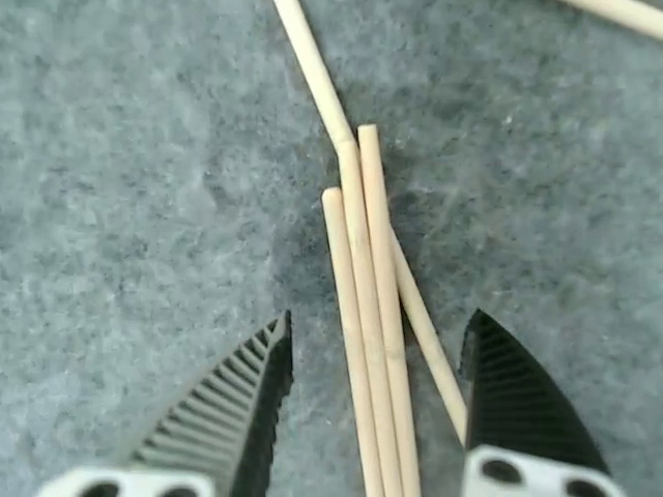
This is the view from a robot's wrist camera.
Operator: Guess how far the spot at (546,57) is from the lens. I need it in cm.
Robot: 13.0 centimeters
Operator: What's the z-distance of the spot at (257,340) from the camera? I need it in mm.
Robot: 113 millimeters
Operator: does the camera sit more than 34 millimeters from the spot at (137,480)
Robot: yes
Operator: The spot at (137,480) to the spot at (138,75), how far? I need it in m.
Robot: 0.100 meters
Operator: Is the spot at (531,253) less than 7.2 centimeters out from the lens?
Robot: no
